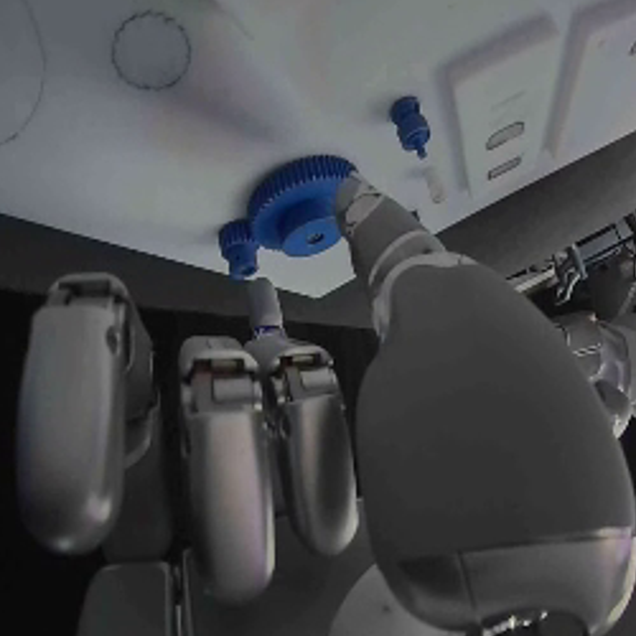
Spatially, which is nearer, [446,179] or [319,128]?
[319,128]

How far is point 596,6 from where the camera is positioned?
91 millimetres

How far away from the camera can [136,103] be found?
0.304ft

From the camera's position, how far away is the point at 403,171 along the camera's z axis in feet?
0.58

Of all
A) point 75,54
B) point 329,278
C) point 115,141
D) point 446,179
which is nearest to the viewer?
point 75,54

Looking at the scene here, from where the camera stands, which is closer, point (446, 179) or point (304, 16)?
point (304, 16)

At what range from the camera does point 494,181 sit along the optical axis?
20.3 cm

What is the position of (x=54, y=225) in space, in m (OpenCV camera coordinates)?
(-0.110, -0.030, 0.119)

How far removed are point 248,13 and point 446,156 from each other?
5.49 inches

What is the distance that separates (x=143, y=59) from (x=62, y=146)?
39 mm

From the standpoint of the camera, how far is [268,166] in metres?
0.14

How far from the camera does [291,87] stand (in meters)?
0.11

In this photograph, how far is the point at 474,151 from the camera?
0.534ft

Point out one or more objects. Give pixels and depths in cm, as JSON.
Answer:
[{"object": "gear", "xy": [304, 199], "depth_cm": 15.4}]

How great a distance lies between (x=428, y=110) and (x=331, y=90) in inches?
1.98

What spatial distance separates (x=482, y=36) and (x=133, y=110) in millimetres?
127

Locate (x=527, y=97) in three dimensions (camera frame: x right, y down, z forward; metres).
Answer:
(0.098, -0.084, 0.130)

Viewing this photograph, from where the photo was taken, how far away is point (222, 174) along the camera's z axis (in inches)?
5.40
